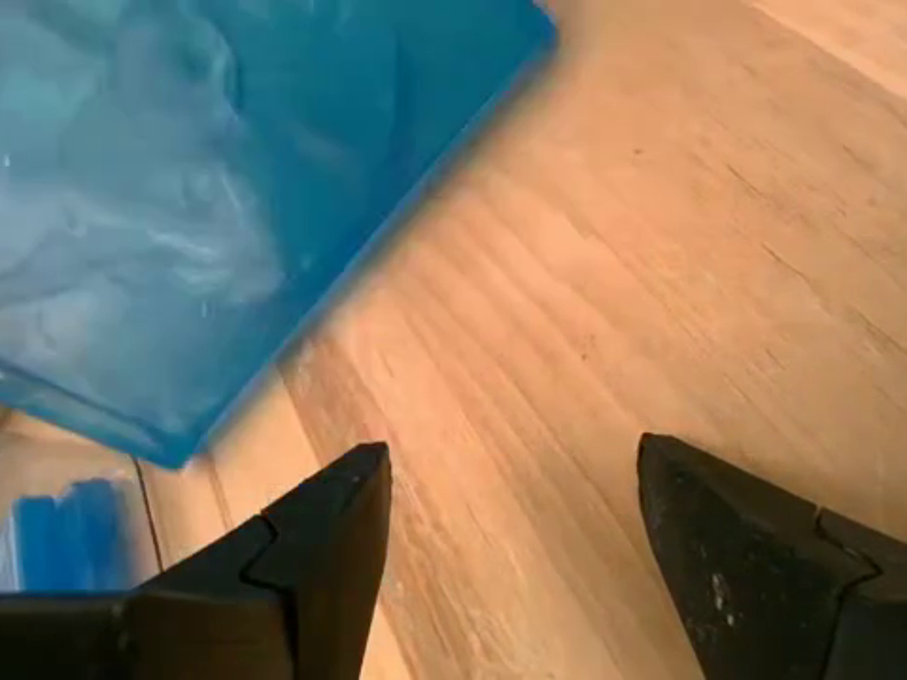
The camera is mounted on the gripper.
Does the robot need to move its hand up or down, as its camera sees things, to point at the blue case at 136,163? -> up
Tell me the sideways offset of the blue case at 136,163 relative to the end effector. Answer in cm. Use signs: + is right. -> -7.5
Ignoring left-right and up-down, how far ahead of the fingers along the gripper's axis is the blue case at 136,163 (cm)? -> 3.2
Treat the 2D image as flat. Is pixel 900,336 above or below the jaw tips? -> above
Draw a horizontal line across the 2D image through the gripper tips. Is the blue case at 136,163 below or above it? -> above
